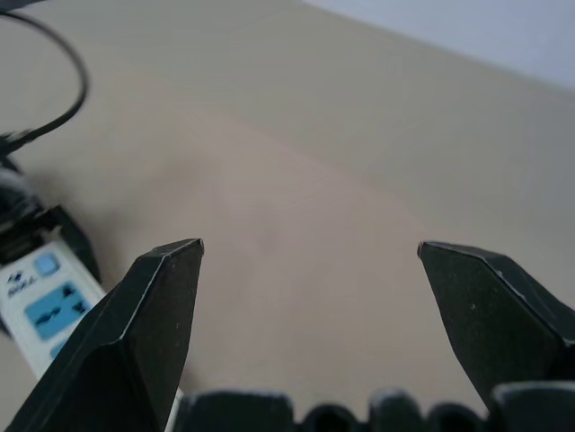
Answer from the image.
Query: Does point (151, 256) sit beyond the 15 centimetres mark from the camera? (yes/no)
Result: No
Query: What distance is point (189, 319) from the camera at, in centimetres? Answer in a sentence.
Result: The camera depth at point (189, 319) is 8.9 centimetres.
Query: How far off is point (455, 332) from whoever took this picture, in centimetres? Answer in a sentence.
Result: The distance between the lens and point (455, 332) is 8.5 centimetres.
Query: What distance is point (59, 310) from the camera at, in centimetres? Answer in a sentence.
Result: As far as I can tell, point (59, 310) is 25.0 centimetres from the camera.
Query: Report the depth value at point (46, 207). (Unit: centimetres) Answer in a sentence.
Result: Relative to the camera, point (46, 207) sits at a depth of 29.9 centimetres.
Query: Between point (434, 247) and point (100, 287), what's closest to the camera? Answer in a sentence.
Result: Between point (434, 247) and point (100, 287), the one closer to the camera is point (434, 247).
